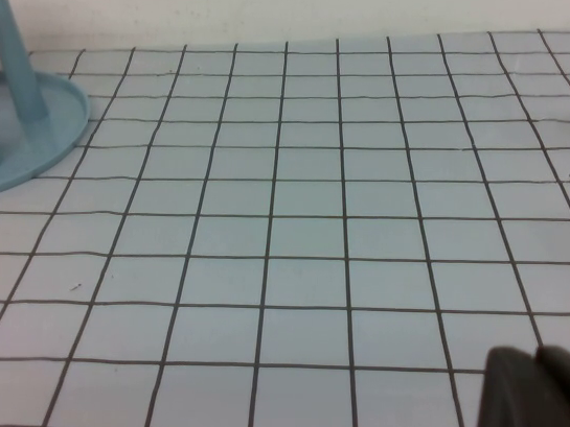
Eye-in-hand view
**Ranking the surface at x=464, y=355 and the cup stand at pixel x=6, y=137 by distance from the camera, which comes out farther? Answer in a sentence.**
Of the surface at x=464, y=355 and the cup stand at pixel x=6, y=137, the camera is farther from the cup stand at pixel x=6, y=137.

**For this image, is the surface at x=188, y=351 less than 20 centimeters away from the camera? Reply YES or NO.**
NO

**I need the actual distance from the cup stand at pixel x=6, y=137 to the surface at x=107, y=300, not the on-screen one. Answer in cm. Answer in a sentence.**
The distance of the cup stand at pixel x=6, y=137 from the surface at x=107, y=300 is about 17.1 centimeters.

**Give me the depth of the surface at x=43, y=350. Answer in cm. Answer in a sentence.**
Relative to the camera, the surface at x=43, y=350 sits at a depth of 29.7 centimeters.

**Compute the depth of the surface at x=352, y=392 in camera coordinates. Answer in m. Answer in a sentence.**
From where the picture was taken, the surface at x=352, y=392 is about 0.281 meters away.

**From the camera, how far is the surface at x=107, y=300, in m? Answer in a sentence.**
The camera is separated from the surface at x=107, y=300 by 0.321 meters.

